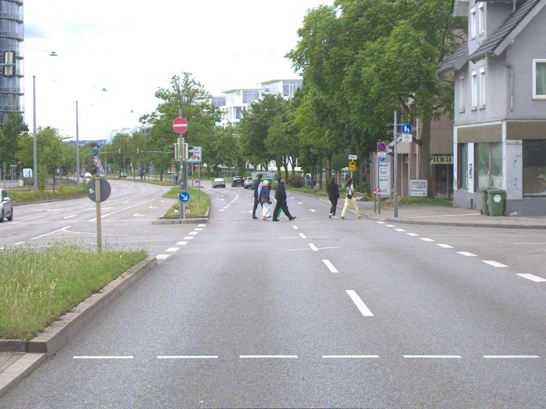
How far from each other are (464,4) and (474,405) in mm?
44614

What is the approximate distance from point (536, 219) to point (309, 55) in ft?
80.3

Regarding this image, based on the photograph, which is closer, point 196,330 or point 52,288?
point 196,330

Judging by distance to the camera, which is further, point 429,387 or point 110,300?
point 110,300

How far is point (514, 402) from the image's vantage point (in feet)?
26.8

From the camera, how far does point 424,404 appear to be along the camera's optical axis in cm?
805

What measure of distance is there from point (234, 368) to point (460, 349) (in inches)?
91.1

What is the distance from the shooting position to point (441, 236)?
31988 mm

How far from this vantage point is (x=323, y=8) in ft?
211

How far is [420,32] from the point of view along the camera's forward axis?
58.2 meters

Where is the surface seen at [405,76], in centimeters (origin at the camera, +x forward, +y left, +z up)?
(5834, -661, 638)

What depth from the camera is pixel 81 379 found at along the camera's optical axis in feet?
29.4

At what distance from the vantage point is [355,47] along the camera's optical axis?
65.4 meters

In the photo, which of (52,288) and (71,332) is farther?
(52,288)

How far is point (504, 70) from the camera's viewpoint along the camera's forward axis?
150 feet

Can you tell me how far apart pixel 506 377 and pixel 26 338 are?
4011 mm

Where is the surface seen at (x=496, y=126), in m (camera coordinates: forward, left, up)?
(47.27, -9.05, 3.14)

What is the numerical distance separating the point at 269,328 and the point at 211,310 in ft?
5.26

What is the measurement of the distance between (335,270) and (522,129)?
25.7 meters

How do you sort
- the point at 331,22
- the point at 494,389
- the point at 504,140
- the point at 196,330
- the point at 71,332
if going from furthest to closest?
the point at 331,22
the point at 504,140
the point at 196,330
the point at 71,332
the point at 494,389

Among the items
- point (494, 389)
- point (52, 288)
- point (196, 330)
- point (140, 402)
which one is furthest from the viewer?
point (52, 288)

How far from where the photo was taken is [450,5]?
2334 inches

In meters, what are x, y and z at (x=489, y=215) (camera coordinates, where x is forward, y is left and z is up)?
(43.70, -8.12, -0.41)
